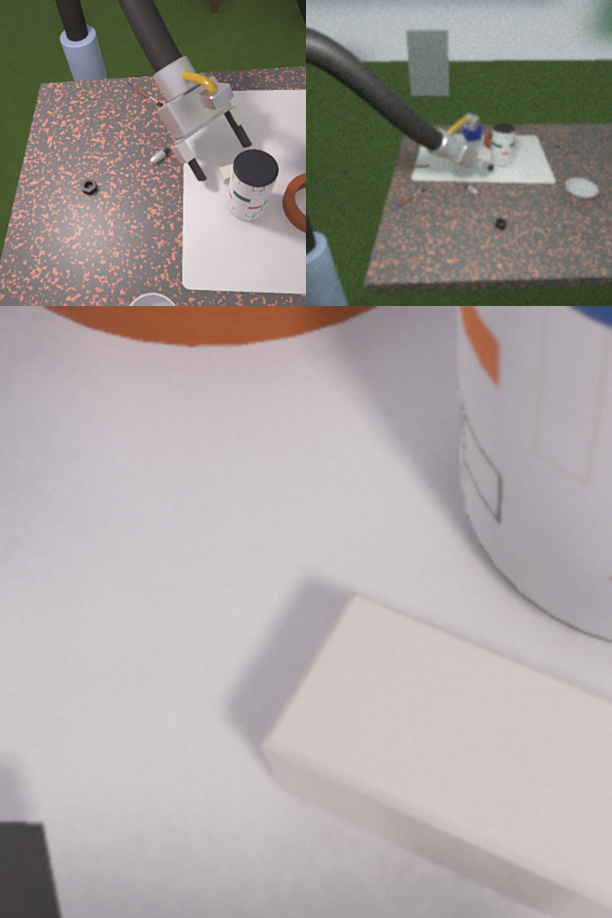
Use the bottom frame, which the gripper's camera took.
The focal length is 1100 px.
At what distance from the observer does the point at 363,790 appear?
0.453 ft

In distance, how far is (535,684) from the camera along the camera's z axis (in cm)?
14.1

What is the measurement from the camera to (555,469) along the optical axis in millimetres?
132

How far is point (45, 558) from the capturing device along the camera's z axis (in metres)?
0.184

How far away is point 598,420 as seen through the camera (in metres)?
0.118

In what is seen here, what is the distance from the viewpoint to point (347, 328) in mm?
200

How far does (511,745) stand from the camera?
0.137 m

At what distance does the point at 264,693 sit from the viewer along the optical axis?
0.550ft

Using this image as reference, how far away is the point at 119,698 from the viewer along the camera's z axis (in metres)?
0.170

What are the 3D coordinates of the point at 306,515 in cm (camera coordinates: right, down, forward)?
(0.0, -1.6, 18.2)
